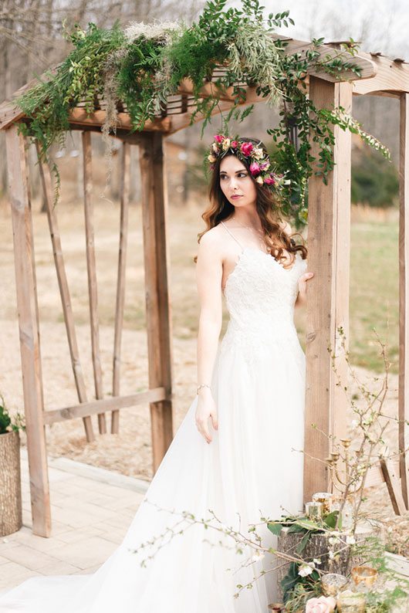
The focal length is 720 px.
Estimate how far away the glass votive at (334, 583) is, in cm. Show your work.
Endpoints: (321, 581), (347, 581)
Real span: about 9.7 cm
Span in pixels = 347 - 321 = 26 px
Depth = focal length * real span / span in pixels = 720 * 9.7 / 26 = 268.6 cm
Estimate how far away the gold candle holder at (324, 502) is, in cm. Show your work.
Endpoints: (324, 492), (324, 513)
Real span: about 8.9 cm
Span in pixels = 513 - 492 = 21 px
Depth = focal length * real span / span in pixels = 720 * 8.9 / 21 = 305.1 cm
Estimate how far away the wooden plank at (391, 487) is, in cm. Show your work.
Endpoints: (383, 458), (402, 515)
Real span: about 29.8 cm
Span in pixels = sqrt((402 - 383)^2 + (515 - 458)^2) = 60 px
Depth = focal length * real span / span in pixels = 720 * 29.8 / 60 = 357.6 cm
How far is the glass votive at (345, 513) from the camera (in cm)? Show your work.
Endpoints: (339, 496), (341, 528)
Real span: about 13.8 cm
Span in pixels = sqrt((341 - 339)^2 + (528 - 496)^2) = 32 px
Depth = focal length * real span / span in pixels = 720 * 13.8 / 32 = 310.5 cm
